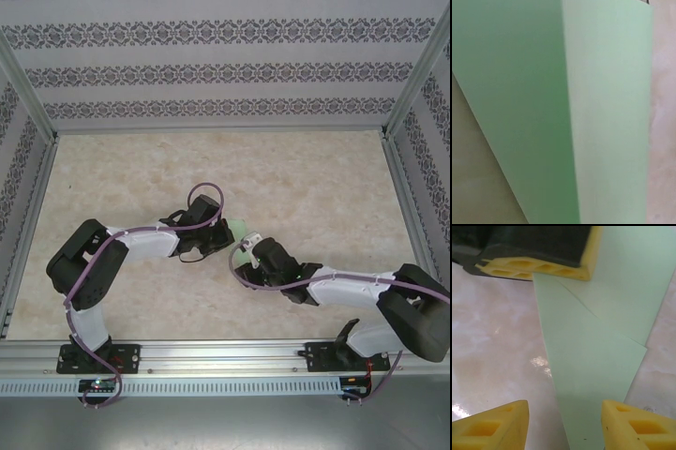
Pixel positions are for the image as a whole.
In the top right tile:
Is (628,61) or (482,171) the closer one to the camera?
(482,171)

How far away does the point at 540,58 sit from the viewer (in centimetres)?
10.6

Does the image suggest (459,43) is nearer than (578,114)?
Yes

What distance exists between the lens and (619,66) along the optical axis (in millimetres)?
125

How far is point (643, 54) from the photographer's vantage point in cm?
13.2

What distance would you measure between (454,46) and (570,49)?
0.036 metres

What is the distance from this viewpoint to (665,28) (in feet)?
0.457

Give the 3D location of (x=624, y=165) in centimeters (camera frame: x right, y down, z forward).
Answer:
(2.4, 2.1, 13.4)

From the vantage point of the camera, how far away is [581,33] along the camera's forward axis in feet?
0.373

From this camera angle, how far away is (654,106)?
0.142 meters

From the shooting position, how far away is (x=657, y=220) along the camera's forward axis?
15.5cm

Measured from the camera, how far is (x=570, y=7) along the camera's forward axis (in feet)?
0.362

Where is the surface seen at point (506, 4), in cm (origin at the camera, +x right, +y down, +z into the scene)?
(-1.5, -2.9, 9.8)

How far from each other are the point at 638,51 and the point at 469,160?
7.2 centimetres

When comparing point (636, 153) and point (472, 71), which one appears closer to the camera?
point (472, 71)

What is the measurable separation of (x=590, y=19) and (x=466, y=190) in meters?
0.065

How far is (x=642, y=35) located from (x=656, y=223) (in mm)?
84

